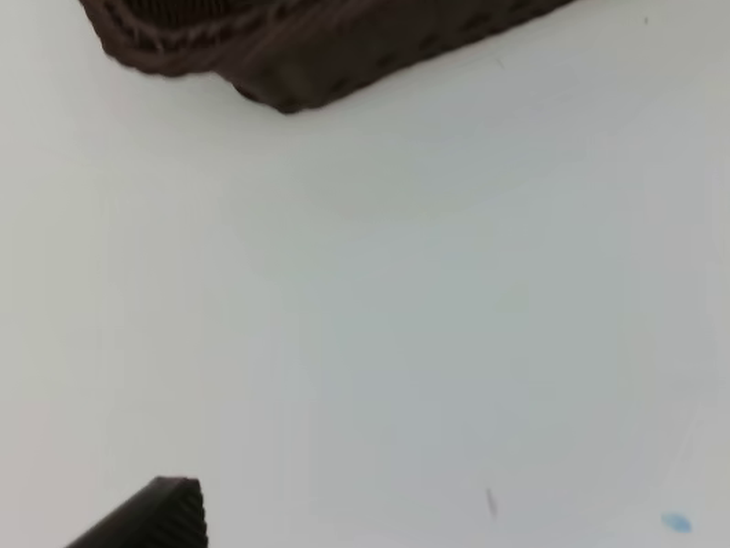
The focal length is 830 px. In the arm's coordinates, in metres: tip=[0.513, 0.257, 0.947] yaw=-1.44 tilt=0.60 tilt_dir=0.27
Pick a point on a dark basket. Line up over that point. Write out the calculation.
Dark basket: at (343, 30)
Going straight down, the gripper lands at: (506, 470)
Offset right in the image ≈ -0.052 m
Offset up in the image ≈ 0.156 m
Image right, in the arm's axes = (cos(yaw), sin(yaw)) = (cos(-1.44), sin(-1.44)) = (0.130, -0.991)
Image up, in the arm's axes = (-sin(yaw), cos(yaw)) = (0.991, 0.130)
Move = offset right · image right + offset up · image up = -0.052 · (0.130, -0.991) + 0.156 · (0.991, 0.130) = (0.148, 0.072) m
Target = tip + move = (0.513, 0.257) + (0.148, 0.072) = (0.661, 0.329) m
Distance to move = √(0.148² + 0.072²) = 0.165 m
Lined up already (within 0.02 m)? 0.165 ≥ 0.02, so no
